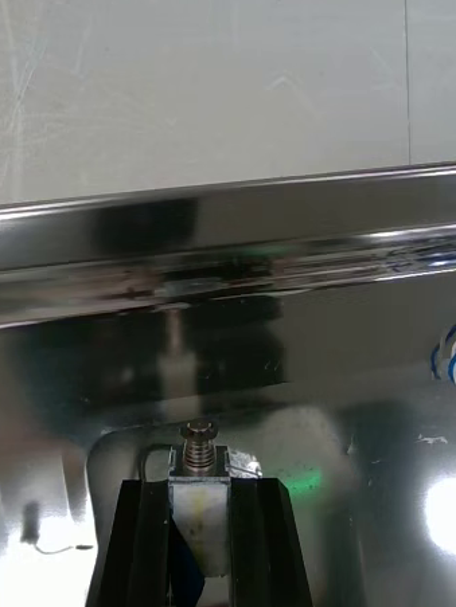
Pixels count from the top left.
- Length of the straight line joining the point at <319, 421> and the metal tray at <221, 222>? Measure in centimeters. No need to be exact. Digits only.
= 7
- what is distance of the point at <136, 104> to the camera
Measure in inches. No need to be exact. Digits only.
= 5
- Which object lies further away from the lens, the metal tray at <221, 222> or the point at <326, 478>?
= point at <326, 478>
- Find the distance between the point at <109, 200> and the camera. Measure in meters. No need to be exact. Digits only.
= 0.09
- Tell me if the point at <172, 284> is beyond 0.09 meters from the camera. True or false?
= True
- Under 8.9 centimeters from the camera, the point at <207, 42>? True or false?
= False
